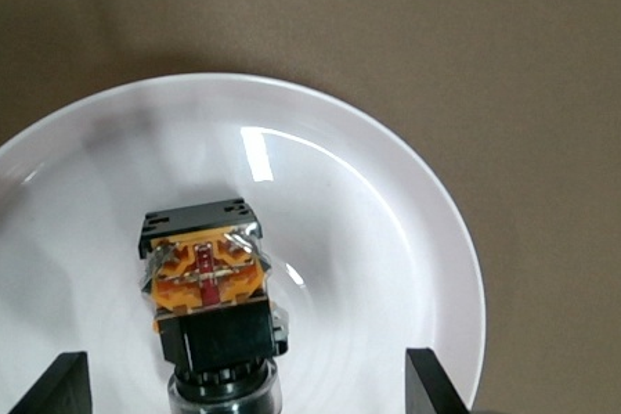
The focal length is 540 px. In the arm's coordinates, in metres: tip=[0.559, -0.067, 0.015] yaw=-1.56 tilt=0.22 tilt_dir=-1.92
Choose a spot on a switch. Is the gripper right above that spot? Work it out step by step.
Switch: pixel (208, 301)
Spot straight below the gripper: (247, 359)
Error right in the picture: about -0.012 m
Error up in the picture: about 0.024 m
Picture right, in the arm's axes = (cos(yaw), sin(yaw)) = (cos(-1.56), sin(-1.56)) = (0.011, -1.000)
Picture up, in the arm's axes = (-sin(yaw), cos(yaw)) = (1.000, 0.011)
Move = error right * picture right + error up * picture up = -0.012 * (0.011, -1.000) + 0.024 * (1.000, 0.011) = (0.024, 0.012) m
Goal = tip + move = (0.559, -0.067) + (0.024, 0.012) = (0.583, -0.055) m
Distance to move = sqrt(0.024^2 + 0.012^2) = 0.027 m
Lined up (within 0.02 m)? 0.027 >= 0.02, so no
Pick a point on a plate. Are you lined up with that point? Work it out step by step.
Plate: pixel (390, 218)
Spot straight below the gripper: (247, 359)
Error right in the picture: about 0.053 m
Error up in the picture: about 0.036 m
Picture right, in the arm's axes = (cos(yaw), sin(yaw)) = (cos(-1.56), sin(-1.56)) = (0.011, -1.000)
Picture up, in the arm's axes = (-sin(yaw), cos(yaw)) = (1.000, 0.011)
Move = error right * picture right + error up * picture up = 0.053 * (0.011, -1.000) + 0.036 * (1.000, 0.011) = (0.037, -0.053) m
Goal = tip + move = (0.559, -0.067) + (0.037, -0.053) = (0.596, -0.120) m
Distance to move = sqrt(0.037^2 + (-0.053)^2) = 0.065 m
Lined up (within 0.02 m)? 0.065 >= 0.02, so no
